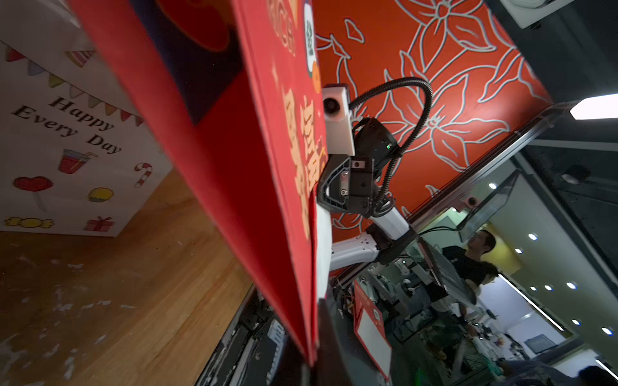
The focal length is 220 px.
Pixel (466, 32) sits 25.0 in from the camera.
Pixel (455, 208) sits 28.4 in from the camera.
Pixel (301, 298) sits 2.8 in from the camera.
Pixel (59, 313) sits 10.4 in from the camera.
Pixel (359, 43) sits 26.7 in from the camera.
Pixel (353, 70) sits 27.3 in from the camera.
